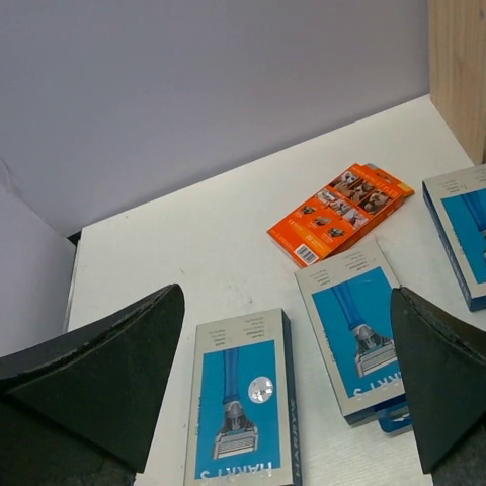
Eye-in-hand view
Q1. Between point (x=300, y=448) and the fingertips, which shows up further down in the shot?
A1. point (x=300, y=448)

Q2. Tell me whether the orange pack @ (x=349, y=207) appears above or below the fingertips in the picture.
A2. above

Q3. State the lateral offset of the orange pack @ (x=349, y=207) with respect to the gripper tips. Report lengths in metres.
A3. right: 0.067 metres

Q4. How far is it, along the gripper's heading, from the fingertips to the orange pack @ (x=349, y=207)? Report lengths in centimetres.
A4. 31.4 centimetres

